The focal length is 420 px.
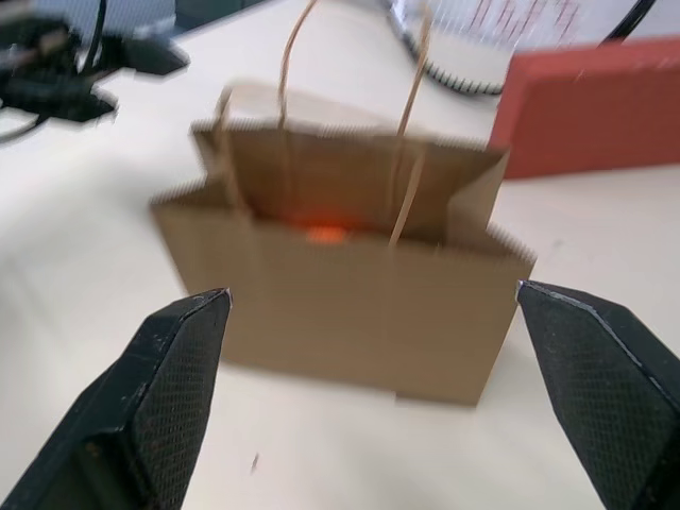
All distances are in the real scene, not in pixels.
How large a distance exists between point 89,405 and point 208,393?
0.095 feet

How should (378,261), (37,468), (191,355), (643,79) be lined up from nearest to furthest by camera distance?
1. (37,468)
2. (191,355)
3. (378,261)
4. (643,79)

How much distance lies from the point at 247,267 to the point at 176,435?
0.527 ft

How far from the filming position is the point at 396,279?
0.209 meters

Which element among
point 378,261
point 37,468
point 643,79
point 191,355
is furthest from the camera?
point 643,79

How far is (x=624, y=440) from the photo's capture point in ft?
0.213

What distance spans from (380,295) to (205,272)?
0.098m

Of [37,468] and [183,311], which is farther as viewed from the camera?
[183,311]

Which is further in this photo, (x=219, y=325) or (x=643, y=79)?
(x=643, y=79)

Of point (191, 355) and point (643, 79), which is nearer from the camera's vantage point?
point (191, 355)

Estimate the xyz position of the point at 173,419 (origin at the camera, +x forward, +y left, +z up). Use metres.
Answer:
(0.068, 0.026, -0.027)

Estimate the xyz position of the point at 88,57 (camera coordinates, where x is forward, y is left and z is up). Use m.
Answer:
(0.273, 0.162, 0.129)

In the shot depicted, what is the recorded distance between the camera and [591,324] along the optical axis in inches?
2.90

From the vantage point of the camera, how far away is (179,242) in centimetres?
22.4

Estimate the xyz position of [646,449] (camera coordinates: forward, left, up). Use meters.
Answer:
(0.060, -0.045, -0.028)

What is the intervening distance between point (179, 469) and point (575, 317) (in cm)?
7.6

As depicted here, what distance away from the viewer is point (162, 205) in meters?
0.217

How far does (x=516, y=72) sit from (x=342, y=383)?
1.065 ft

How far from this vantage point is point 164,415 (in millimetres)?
64

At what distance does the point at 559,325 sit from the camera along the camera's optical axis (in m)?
0.084

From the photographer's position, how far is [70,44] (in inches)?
10.46

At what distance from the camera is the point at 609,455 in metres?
0.069
